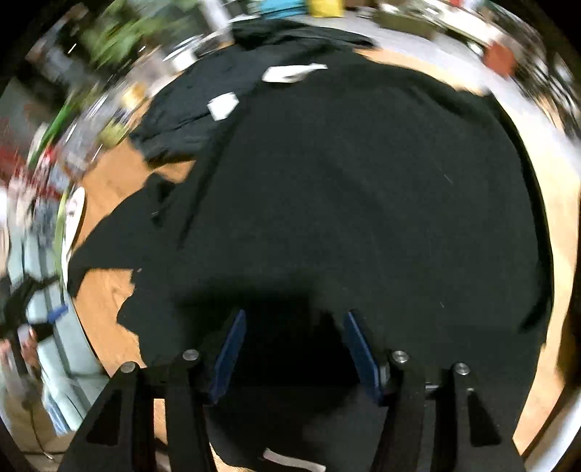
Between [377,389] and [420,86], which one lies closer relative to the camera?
[377,389]

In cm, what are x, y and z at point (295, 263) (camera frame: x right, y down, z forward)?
(0.2, 1.0, 18.0)

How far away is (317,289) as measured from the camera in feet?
0.56

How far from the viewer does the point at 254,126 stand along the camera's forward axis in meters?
0.23

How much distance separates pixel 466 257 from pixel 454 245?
0.055 feet

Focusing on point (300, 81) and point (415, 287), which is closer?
point (415, 287)

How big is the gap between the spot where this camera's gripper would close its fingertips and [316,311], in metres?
0.04

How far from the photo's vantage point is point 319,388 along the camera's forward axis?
0.483ft

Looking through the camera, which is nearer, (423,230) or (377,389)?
(377,389)

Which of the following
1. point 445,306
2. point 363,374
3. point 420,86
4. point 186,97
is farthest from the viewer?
point 186,97

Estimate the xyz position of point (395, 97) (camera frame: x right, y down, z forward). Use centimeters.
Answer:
(12.8, -19.3, 21.0)

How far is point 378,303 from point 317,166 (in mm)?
135

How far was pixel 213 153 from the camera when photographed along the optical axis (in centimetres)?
23.2

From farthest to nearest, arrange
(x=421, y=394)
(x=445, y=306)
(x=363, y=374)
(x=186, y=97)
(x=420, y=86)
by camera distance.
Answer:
(x=186, y=97)
(x=420, y=86)
(x=445, y=306)
(x=363, y=374)
(x=421, y=394)

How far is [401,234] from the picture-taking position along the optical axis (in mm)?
173

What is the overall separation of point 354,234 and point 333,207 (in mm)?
30

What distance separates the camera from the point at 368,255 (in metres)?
0.17

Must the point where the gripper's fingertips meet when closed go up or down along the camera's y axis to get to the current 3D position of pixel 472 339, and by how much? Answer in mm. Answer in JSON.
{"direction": "down", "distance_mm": 41}

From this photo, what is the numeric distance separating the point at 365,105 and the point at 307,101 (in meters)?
0.07

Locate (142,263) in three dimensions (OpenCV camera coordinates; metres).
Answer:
(-0.173, 0.014, 0.217)

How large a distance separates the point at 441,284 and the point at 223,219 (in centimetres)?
20.5

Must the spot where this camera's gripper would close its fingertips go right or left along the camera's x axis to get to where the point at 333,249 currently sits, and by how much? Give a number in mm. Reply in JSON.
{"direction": "right", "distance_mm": 32}

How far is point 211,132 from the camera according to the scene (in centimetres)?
25.5

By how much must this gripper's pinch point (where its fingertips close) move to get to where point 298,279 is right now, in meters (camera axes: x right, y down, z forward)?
(0.003, -0.015, 0.046)

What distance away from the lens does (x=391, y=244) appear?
0.569 feet

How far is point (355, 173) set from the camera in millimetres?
194

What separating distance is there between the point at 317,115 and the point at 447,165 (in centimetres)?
15.1
